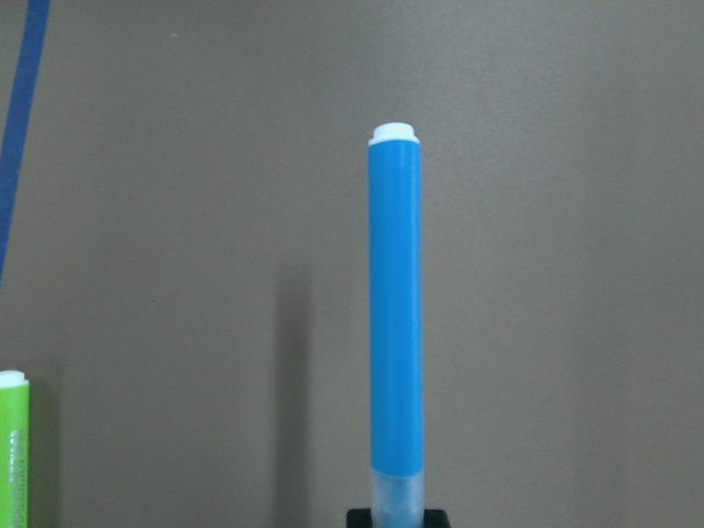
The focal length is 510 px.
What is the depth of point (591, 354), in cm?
24.4
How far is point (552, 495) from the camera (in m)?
0.238
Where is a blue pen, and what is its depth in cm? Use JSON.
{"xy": [394, 145], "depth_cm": 12.9}
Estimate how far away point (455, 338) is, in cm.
23.9
